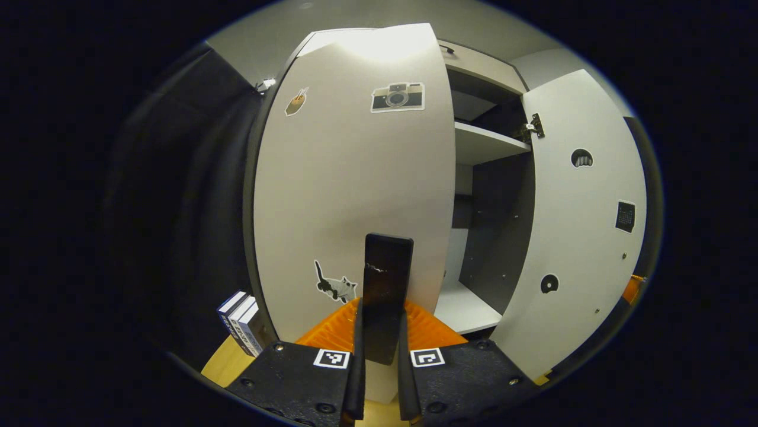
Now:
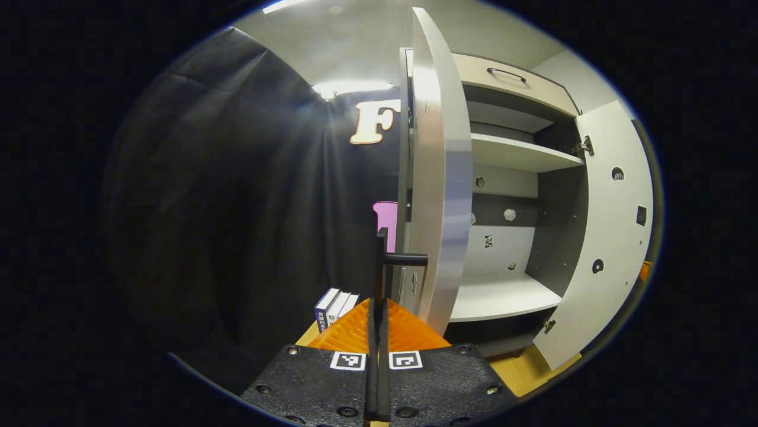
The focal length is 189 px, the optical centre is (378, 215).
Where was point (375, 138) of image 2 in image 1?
hidden
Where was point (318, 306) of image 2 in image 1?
[220, 309]
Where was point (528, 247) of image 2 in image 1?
[461, 251]
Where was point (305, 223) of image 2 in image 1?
[223, 219]
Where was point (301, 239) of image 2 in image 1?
[219, 237]
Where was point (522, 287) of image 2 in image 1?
[455, 300]
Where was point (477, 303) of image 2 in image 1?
hidden
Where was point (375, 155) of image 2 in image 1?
hidden
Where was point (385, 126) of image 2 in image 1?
hidden
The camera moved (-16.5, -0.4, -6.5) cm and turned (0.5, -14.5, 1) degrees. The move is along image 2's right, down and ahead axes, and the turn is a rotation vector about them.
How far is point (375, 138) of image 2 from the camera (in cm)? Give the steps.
In image 1: hidden, so can't triangulate
Depth by eye ≈ 90.2 cm
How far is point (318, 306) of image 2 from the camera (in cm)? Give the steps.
In image 1: (220, 309)
Lens distortion: too large to triangulate
Depth by eye ≈ 50.2 cm
